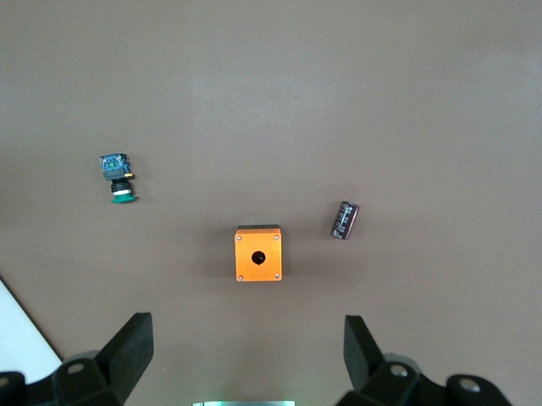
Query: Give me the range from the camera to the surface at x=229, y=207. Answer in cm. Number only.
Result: 56.4
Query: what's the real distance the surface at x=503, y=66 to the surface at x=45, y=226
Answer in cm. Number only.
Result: 81.8
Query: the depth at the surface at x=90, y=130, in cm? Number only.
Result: 53.8
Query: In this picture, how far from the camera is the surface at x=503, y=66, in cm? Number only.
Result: 53.3
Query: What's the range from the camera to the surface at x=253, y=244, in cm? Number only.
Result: 51.3
